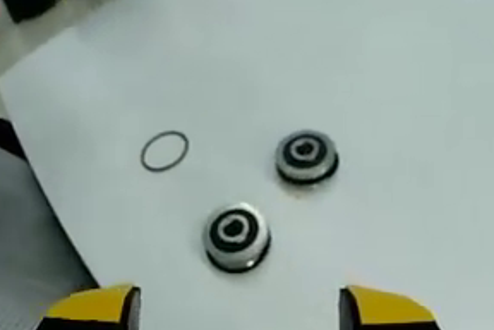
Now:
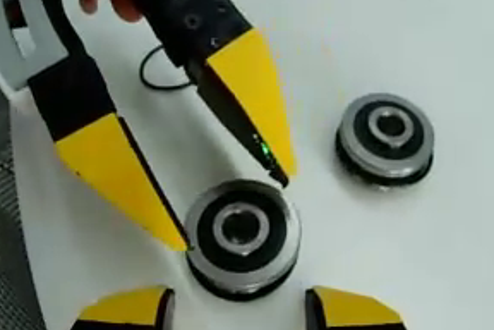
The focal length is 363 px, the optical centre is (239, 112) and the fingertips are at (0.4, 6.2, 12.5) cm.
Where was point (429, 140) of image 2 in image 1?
[332, 150]
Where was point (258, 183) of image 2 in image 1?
[235, 206]
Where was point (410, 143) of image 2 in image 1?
[320, 155]
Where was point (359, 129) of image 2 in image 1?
[286, 156]
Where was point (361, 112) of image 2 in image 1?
[286, 145]
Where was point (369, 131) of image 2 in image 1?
[292, 156]
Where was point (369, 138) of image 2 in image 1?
[292, 160]
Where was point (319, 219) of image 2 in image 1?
[278, 214]
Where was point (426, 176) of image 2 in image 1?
[337, 170]
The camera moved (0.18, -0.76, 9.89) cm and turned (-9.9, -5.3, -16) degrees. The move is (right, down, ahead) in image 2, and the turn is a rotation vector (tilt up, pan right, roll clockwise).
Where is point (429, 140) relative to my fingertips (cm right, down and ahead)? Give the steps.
Same point in image 1: (332, 150)
Lens distortion: too large to triangulate
Depth by eye: about 13.6 cm
Right of the camera: about 7.9 cm
Down from the camera: about 1.1 cm
Offset = (right, down, depth) - fingertips = (7.9, 1.1, 13.6) - (0.4, 6.2, 12.5) = (7.5, -5.1, 1.1) cm
Would closing now pinch that exact spot? no
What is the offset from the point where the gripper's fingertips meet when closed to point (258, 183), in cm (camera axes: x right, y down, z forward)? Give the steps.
Same point in image 1: (235, 206)
Lens distortion: small
Corrected for the turn = (235, 206) rotated by (9.9, 5.3, 16) degrees = (251, 142)
Parallax in y = 142 - 183 = -41 px
Pixels from centre = 142 - 112 = 30 px
Depth = (focal length * move down - pixels from centre * move ahead) / parallax = (363 * (-0.76) - 30 * 9.89) / (-41) = (-275.88 - 296.7) / (-41) = -572.58 / (-41) = 14.0 cm
Right of the camera = (x - centre x) * depth / focal length = (258 - 239) * 14.0 / 363 = 0.7 cm
Down from the camera = (y - centre y) * depth / focal length = (183 - 112) * 14.0 / 363 = 2.7 cm
Offset = (right, down, depth) - fingertips = (0.7, 2.7, 14.0) - (0.4, 6.2, 12.5) = (0.3, -3.5, 1.5) cm
Would closing now pinch that exact spot? no
